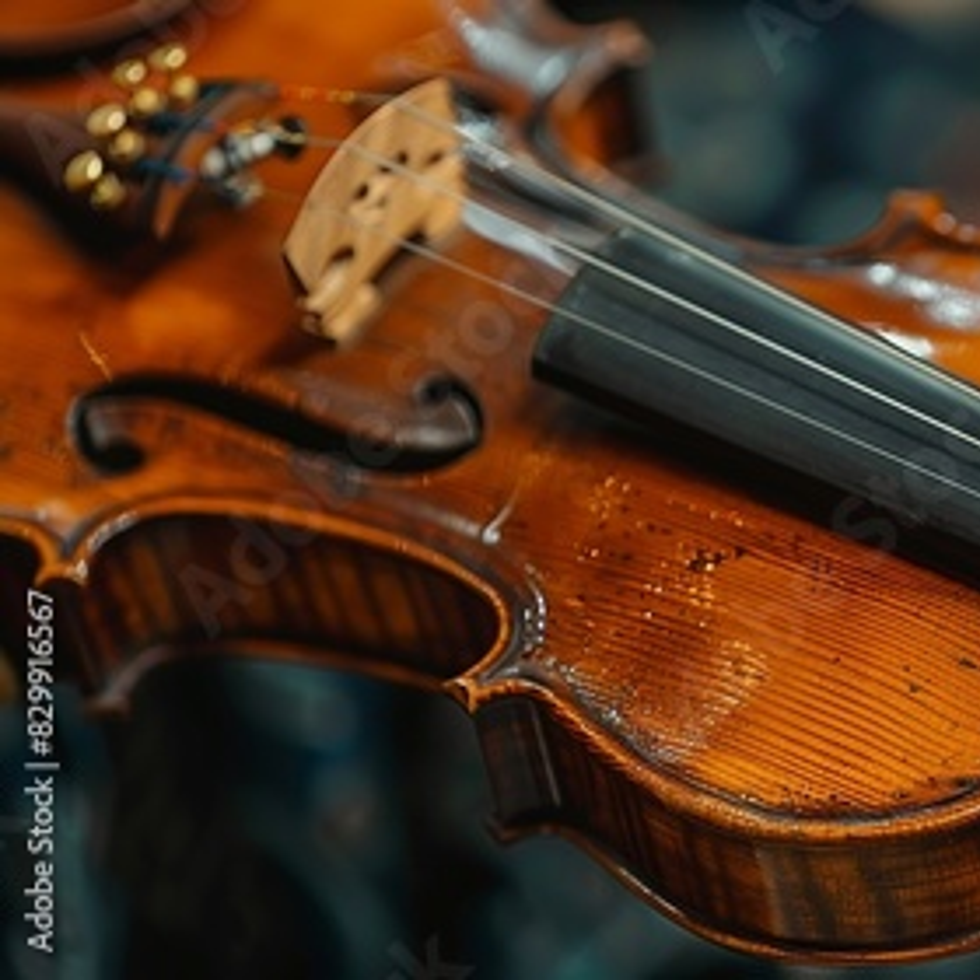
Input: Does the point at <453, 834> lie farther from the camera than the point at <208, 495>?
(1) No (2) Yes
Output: 2
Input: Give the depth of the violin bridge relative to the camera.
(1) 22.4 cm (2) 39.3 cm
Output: 2
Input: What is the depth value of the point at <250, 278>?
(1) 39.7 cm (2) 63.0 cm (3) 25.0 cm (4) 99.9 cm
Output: 1
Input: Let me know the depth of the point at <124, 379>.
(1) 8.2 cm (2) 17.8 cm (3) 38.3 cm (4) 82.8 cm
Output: 3
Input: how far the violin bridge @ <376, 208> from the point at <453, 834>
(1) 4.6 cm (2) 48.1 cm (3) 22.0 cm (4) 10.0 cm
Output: 4
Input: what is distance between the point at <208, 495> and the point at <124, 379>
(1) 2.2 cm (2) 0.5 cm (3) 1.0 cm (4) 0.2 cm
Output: 1
